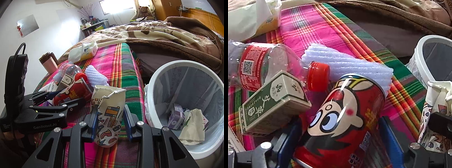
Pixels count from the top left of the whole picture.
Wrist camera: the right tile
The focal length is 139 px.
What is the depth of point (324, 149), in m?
0.081
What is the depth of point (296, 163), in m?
0.112
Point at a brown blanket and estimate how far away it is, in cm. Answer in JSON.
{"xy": [387, 1], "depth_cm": 53.1}
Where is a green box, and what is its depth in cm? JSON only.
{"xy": [274, 105], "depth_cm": 9.5}
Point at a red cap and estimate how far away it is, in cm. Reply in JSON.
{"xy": [318, 77], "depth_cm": 13.4}
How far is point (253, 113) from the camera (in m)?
0.102
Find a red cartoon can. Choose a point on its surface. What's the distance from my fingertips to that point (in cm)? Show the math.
Where the fingertips would meet: at (339, 118), depth ≈ 13.1 cm
Red cartoon can: at (342, 125), depth ≈ 9.0 cm
Forward = object depth - fingertip depth = 9.0 - 13.1 = -4.1 cm
Right of the fingertips ≈ 0.2 cm
Down from the fingertips ≈ -0.6 cm
Straight-line distance = √(forward² + right² + down²) = √((-4.1)² + 0.2² + (-0.6)²) = 4.1 cm
